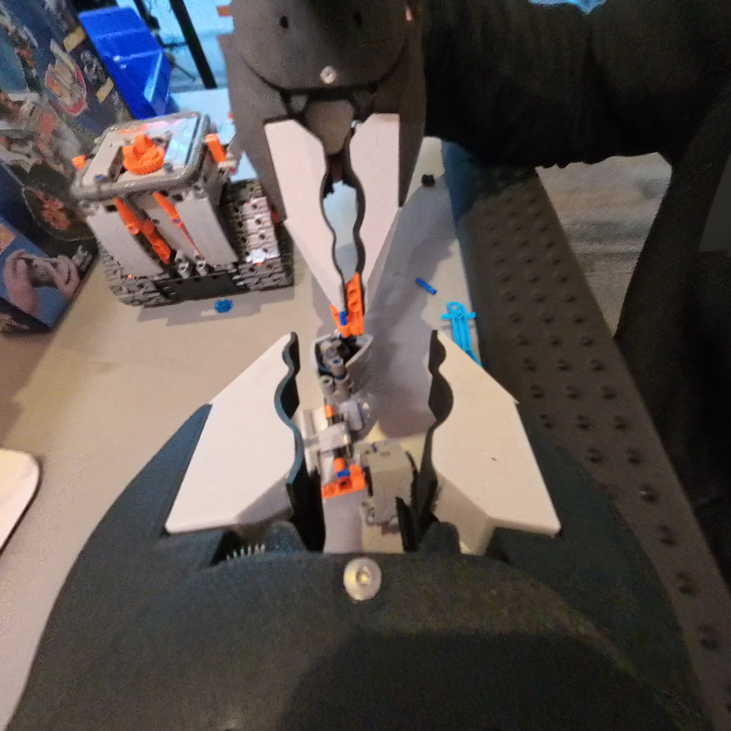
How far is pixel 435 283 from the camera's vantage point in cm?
29.5

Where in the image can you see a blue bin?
[126, 59]

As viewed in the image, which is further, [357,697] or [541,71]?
[541,71]

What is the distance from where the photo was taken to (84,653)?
45 millimetres

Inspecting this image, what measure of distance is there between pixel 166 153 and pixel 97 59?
0.295m

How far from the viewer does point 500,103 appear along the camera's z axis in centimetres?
26.3

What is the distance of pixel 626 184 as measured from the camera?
152.5cm

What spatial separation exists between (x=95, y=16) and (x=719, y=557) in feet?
3.124

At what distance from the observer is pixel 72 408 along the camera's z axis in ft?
0.844

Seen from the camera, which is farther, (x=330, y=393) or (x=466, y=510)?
(x=330, y=393)

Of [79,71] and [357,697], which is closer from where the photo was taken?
[357,697]

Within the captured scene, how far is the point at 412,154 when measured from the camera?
0.509 ft

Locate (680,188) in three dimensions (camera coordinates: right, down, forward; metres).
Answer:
(0.231, -0.130, 0.225)

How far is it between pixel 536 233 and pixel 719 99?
0.127 meters

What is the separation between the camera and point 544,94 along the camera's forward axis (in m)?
0.263

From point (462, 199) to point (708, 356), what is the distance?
0.797 ft

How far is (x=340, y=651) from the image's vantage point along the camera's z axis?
0.137 feet

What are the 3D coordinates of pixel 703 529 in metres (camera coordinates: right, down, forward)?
(0.227, 0.110, 0.206)
